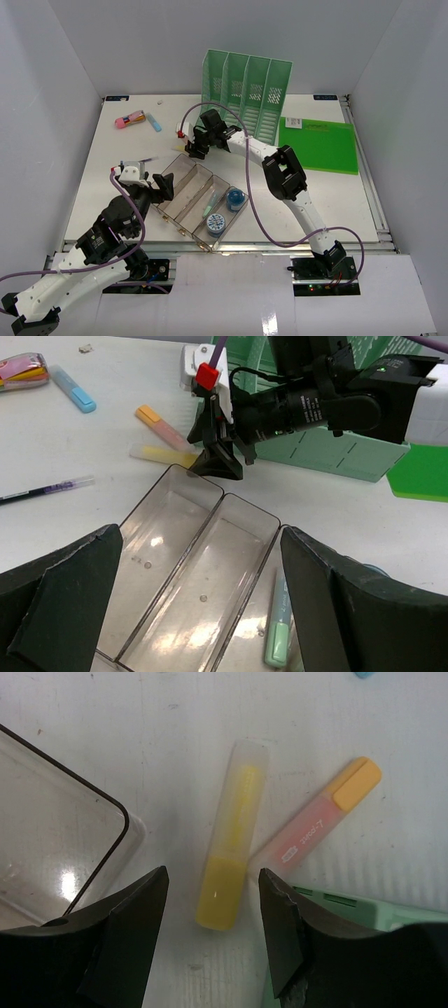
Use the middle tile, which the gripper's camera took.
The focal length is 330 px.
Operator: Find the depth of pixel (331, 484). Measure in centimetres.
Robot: around 53.7 centimetres
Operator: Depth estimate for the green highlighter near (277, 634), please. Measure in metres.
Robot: around 0.371 metres
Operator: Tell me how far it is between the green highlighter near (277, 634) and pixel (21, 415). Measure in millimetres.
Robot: around 478 millimetres
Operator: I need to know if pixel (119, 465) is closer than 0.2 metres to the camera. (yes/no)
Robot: no
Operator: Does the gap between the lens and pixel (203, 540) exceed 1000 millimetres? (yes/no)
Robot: no
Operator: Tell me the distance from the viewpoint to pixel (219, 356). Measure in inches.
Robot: around 11.7 inches
